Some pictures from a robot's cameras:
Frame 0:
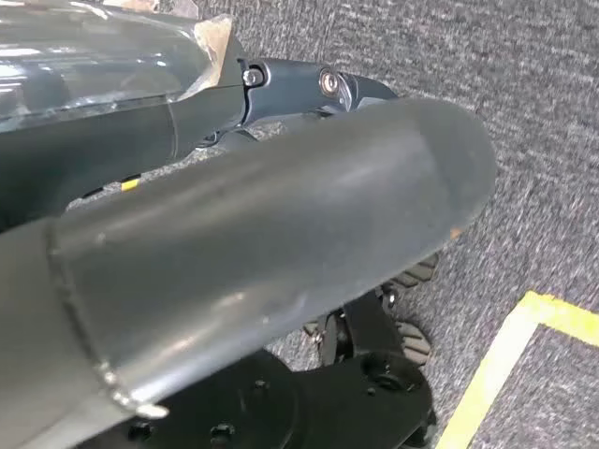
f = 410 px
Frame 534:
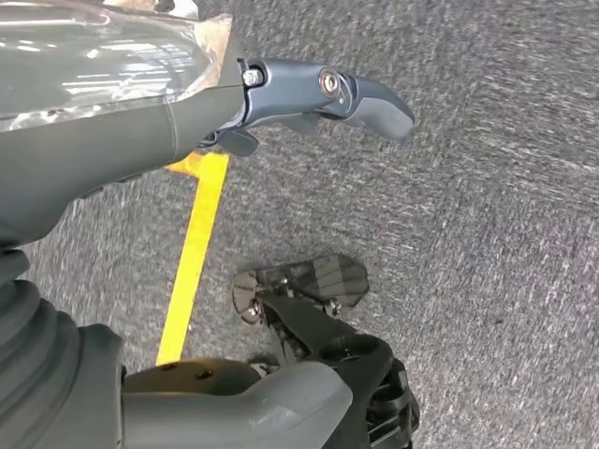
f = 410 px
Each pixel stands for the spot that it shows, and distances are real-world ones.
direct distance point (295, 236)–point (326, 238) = 6 centimeters
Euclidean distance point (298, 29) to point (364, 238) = 41 centimeters
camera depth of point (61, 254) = 88 centimeters
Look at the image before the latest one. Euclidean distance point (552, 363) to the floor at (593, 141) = 40 centimeters
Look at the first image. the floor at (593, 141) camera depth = 60 centimeters
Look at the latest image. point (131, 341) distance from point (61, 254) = 24 centimeters
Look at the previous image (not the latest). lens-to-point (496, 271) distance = 71 centimeters
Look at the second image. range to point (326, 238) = 79 centimeters
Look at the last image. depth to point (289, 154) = 78 centimeters
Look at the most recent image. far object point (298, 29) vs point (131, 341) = point (131, 341)
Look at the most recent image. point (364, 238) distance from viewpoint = 78 centimeters
